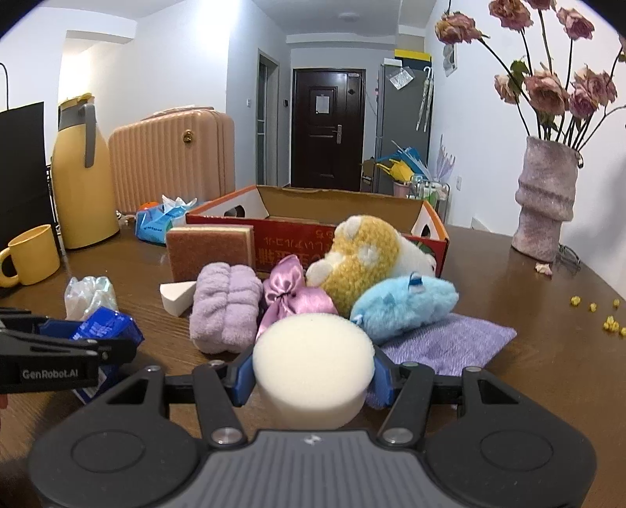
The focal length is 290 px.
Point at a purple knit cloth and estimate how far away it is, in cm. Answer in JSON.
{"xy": [457, 342], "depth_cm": 18.7}
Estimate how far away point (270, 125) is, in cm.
357.9
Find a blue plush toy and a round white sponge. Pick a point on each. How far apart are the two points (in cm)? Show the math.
Blue plush toy: at (394, 307), depth ≈ 19.2 cm
Round white sponge: at (313, 362), depth ≈ 11.5 cm
Offset across the image ≈ 5.7 cm
Depth offset = 19.2 − 11.5 = 7.7 cm
Distance = √(offset across the image² + depth offset²) = √(5.7² + 7.7²) = 9.6 cm
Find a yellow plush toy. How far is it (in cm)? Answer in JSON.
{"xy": [368, 253], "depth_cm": 24.7}
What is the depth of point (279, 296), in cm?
24.5
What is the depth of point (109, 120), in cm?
250.1
